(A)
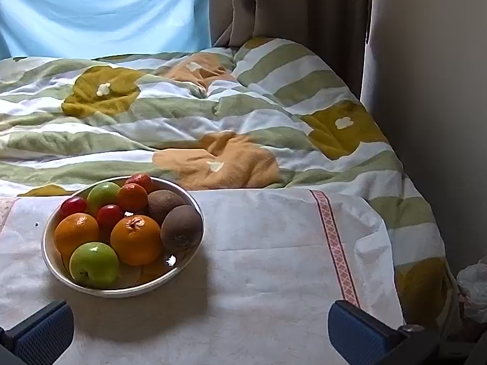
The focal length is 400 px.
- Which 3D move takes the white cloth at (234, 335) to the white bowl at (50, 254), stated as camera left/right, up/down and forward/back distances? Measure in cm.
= 21.5 to the left; 7.9 up; 5.3 forward
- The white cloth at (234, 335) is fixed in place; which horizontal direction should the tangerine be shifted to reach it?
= right
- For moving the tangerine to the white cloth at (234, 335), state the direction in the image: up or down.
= down
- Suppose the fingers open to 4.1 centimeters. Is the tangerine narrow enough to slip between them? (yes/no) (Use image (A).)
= no
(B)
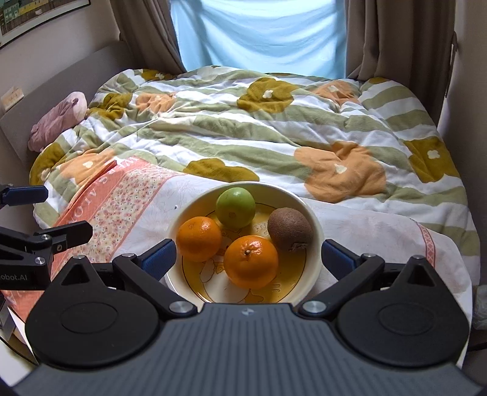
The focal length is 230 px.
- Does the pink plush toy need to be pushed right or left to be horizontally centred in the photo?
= right
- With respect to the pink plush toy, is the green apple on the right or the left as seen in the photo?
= right
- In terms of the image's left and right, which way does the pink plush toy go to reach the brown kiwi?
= right
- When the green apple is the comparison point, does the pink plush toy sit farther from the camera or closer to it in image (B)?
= farther
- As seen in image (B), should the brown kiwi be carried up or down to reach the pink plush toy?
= up
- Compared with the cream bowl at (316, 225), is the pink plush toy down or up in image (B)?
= up
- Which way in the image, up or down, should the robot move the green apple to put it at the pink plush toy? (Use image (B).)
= up
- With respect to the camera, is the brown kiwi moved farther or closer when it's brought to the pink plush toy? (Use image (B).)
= farther
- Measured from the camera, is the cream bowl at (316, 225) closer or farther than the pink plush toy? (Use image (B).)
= closer
